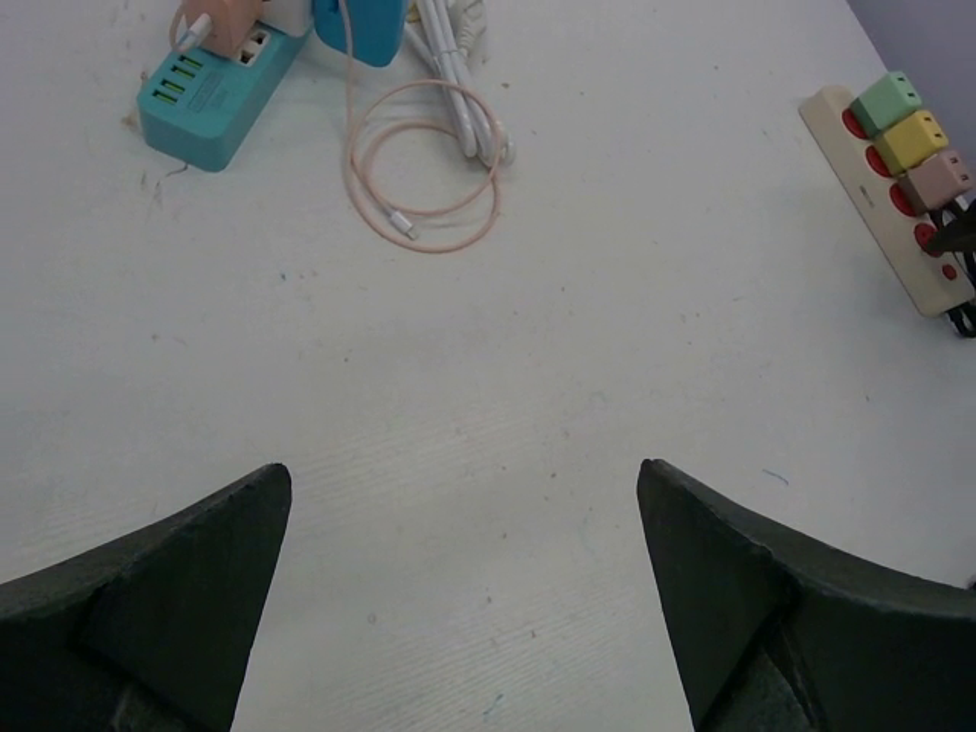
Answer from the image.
Along the tool axis, the teal power strip sits beyond the tool tip by twenty-six centimetres.
The side-to-side move that centers the gripper on the teal power strip is sixteen centimetres left.
